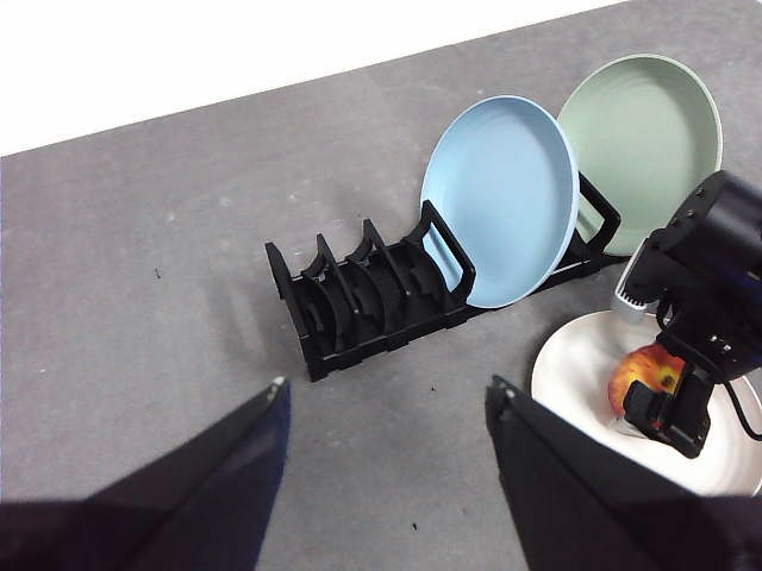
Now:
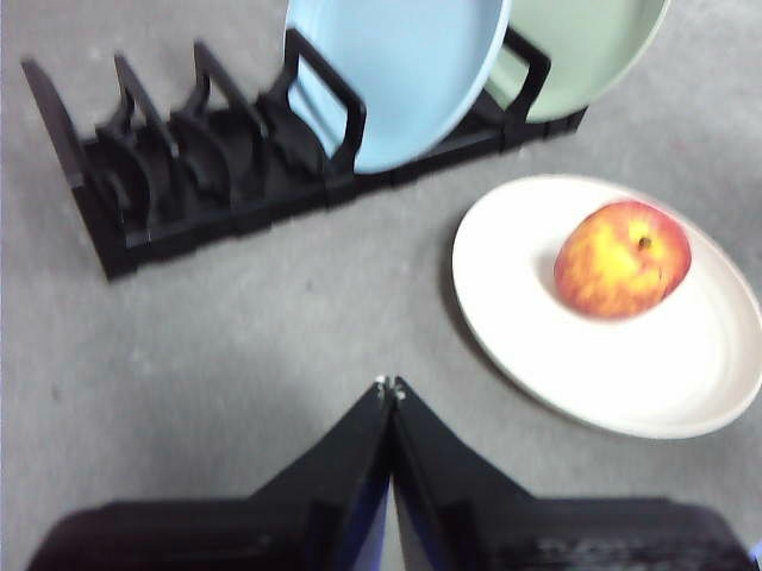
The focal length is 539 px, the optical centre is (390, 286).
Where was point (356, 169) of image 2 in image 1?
[468, 303]
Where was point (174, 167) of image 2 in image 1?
[354, 319]
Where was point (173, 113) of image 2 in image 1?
[346, 256]
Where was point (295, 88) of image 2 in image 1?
[427, 236]
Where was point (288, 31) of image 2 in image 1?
[424, 201]
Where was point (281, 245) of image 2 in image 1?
[415, 356]
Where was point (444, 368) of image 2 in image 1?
hidden
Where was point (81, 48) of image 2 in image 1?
[282, 193]
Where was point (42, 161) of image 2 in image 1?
[266, 289]
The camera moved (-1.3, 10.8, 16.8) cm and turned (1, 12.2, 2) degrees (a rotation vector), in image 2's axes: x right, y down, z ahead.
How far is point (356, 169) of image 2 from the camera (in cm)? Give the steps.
Same point in image 1: (468, 303)
Lens distortion: small
Corrected for the turn = (468, 303) rotated by (-1, -12.2, -2) degrees = (353, 312)
Disparity in y = 312 − 169 = 143 px
Pixels from centre = 312 − 286 = 26 px
Depth = (focal length × move down − pixels from centre × move ahead) ÷ disparity = (539 × 10.8 − 26 × 16.8) ÷ 143 = (5821.2 − 436.8) ÷ 143 = 5384.4 ÷ 143 = 37.7 cm
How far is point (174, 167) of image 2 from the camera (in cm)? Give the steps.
Same point in image 1: (354, 319)
Lens distortion: small
Corrected for the turn = (354, 319) rotated by (-1, -12.2, -2) degrees = (237, 333)
Disparity in y = 333 − 167 = 166 px
Pixels from centre = 333 − 286 = 47 px
Depth = (focal length × move down − pixels from centre × move ahead) ÷ disparity = (539 × 10.8 − 47 × 16.8) ÷ 166 = (5821.2 − 789.6) ÷ 166 = 5031.6 ÷ 166 = 30.3 cm
